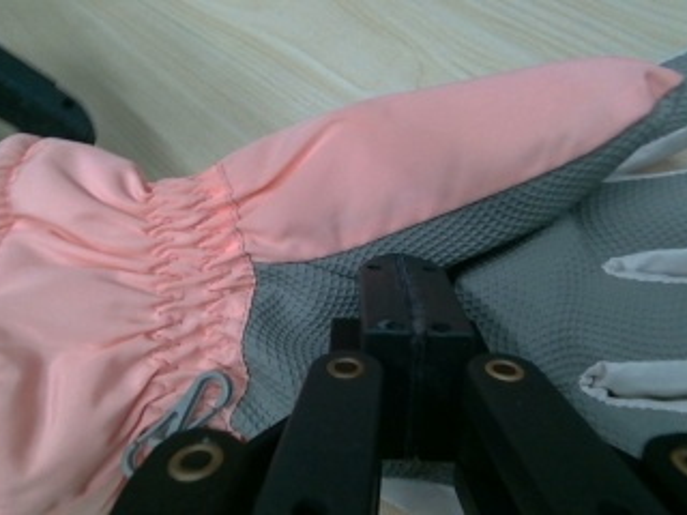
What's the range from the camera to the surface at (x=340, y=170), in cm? 10.7 cm
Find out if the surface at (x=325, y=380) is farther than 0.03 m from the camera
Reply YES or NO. YES
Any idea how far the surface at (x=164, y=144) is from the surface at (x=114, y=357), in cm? 10.9 cm
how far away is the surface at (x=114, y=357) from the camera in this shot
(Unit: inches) 3.5 in
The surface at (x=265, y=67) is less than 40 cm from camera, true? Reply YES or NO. YES
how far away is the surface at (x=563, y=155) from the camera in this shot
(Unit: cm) 12.0 cm
